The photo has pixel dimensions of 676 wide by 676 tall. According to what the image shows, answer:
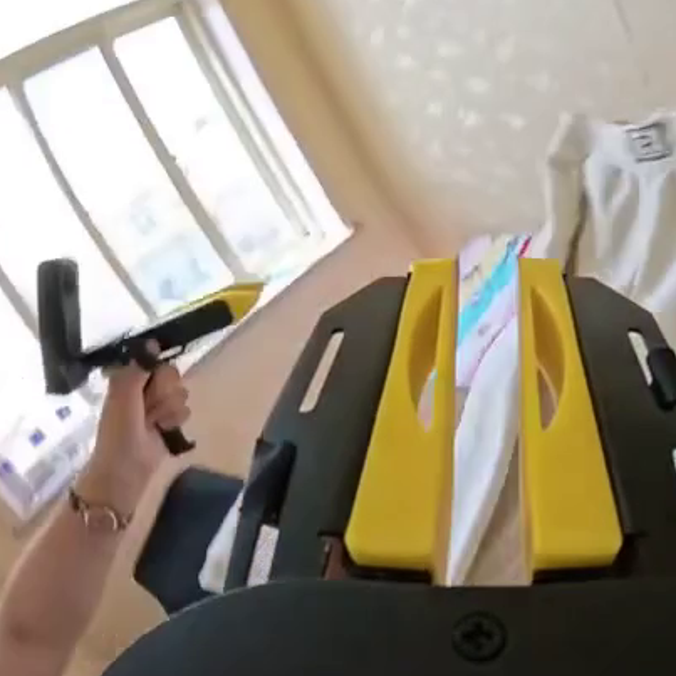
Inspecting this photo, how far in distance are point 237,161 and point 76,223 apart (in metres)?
0.750

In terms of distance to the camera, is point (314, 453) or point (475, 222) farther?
point (475, 222)

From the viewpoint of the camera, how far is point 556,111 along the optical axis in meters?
1.328

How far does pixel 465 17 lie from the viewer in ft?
4.386

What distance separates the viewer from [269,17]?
1866 mm

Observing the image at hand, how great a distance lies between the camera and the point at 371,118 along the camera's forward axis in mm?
1949

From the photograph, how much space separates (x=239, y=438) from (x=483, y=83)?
1666 mm

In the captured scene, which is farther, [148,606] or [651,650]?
[148,606]

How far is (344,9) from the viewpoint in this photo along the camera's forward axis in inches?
65.39

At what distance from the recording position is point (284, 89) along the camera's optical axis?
6.367 ft

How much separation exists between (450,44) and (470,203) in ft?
2.199

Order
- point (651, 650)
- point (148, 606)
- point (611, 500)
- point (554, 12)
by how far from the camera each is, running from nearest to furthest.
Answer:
point (651, 650), point (611, 500), point (554, 12), point (148, 606)

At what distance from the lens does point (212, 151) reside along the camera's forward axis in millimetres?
2009

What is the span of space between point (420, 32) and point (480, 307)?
1.056m

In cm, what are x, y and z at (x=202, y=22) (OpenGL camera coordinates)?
(-72.8, 140.5, -190.0)

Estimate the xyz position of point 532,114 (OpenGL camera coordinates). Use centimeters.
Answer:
(64.2, 77.2, -140.1)

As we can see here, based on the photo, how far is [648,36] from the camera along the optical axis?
3.110 feet

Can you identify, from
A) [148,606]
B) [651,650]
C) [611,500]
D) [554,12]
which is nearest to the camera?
[651,650]

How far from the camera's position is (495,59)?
1.365 metres

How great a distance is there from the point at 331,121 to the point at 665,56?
1466mm

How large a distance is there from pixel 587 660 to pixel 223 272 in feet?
6.856

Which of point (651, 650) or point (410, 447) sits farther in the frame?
point (410, 447)

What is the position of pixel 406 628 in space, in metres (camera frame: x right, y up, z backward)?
(0.006, -0.034, -0.050)
